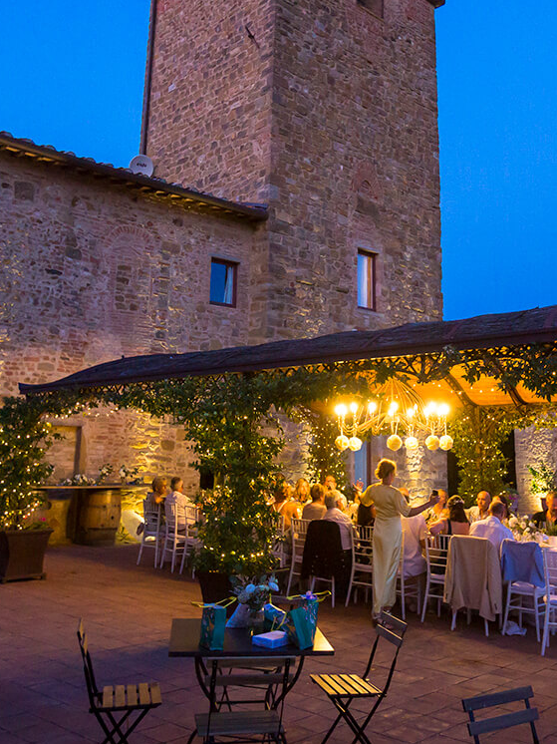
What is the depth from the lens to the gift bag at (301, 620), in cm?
366.4
